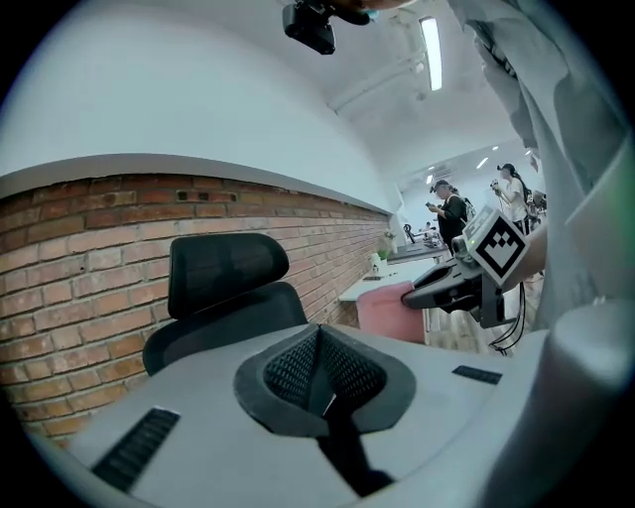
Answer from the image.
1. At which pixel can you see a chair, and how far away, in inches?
223,292, 13.8 inches
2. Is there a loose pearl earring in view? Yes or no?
no
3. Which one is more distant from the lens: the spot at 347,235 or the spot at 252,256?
spot at 347,235
